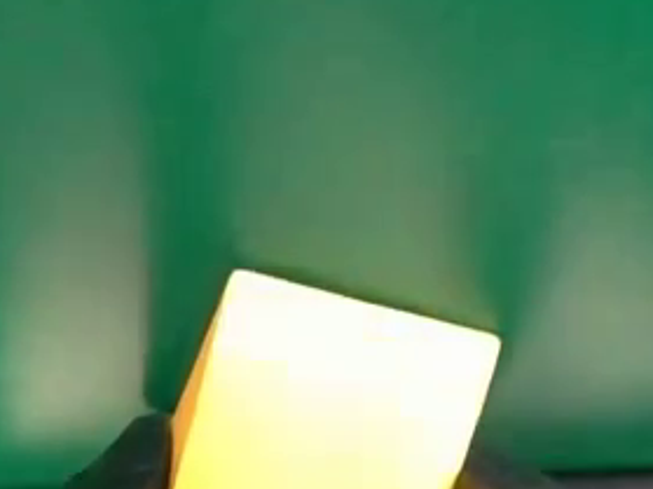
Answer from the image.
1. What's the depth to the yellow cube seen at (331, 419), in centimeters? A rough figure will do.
~8 centimeters.
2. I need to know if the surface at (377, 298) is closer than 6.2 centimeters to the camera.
No.
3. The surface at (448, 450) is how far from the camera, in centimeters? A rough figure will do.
~9 centimeters.
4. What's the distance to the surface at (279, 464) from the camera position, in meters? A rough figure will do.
~0.08 meters.
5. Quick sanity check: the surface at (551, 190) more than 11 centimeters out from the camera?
No.
